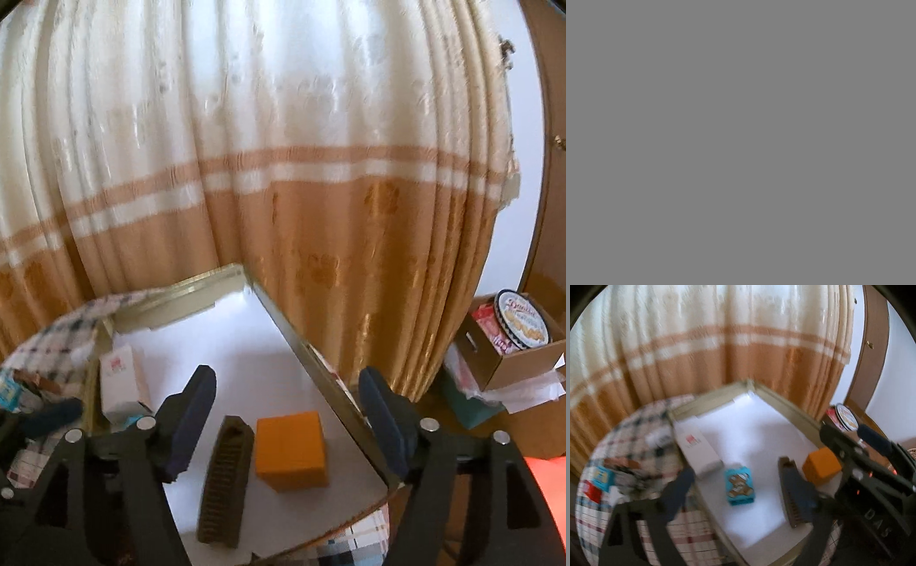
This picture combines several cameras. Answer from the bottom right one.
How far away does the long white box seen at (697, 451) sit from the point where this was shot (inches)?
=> approximately 7.0in
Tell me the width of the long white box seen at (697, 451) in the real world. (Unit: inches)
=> approximately 1.6in
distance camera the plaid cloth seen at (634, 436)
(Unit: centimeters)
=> approximately 23.9cm
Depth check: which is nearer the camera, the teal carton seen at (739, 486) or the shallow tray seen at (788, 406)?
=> the teal carton
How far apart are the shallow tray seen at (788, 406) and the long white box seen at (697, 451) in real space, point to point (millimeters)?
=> approximately 170mm
